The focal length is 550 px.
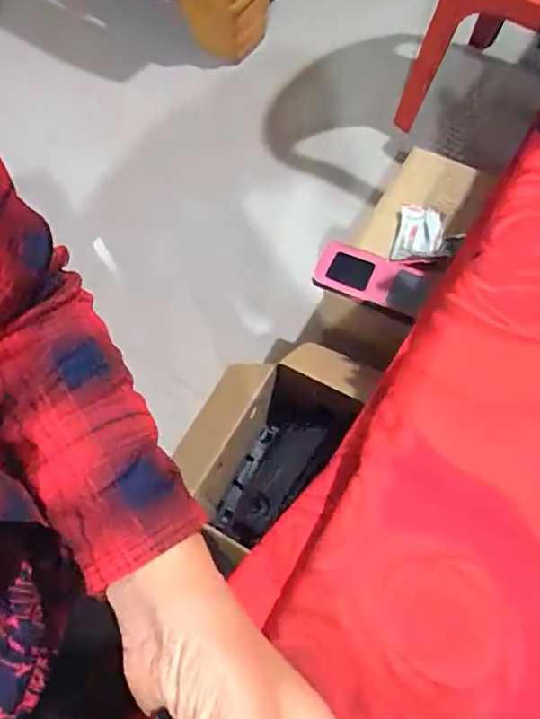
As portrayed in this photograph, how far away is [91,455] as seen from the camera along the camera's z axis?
27.2cm

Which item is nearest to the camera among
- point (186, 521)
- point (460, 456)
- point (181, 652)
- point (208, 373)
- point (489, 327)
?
point (181, 652)

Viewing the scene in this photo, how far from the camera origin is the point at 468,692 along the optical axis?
297 mm

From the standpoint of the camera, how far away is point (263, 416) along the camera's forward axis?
0.814 metres

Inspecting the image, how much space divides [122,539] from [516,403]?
27.6 centimetres

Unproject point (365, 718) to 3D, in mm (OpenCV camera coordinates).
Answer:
(50, 188, 291)

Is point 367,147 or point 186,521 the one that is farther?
point 367,147

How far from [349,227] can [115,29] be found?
902mm

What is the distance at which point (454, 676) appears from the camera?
0.986ft

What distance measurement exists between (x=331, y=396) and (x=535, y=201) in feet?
1.195

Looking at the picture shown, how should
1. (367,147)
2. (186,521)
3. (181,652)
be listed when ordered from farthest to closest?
(367,147) → (186,521) → (181,652)

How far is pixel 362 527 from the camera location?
1.105 ft

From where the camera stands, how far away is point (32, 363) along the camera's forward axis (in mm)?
283

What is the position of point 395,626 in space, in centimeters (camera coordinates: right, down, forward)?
(7.1, 15.0, 31.2)

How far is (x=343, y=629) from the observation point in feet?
1.019

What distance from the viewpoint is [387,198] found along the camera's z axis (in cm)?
109.2

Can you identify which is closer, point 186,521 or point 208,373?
point 186,521

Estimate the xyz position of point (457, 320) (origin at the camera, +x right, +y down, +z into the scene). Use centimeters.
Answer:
(14.1, -2.9, 41.8)

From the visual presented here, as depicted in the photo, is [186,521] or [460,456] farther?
[460,456]

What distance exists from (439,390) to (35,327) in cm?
26.6

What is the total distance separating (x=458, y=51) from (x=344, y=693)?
1656 mm

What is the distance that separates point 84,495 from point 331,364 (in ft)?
1.873

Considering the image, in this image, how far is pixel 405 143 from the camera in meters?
1.270
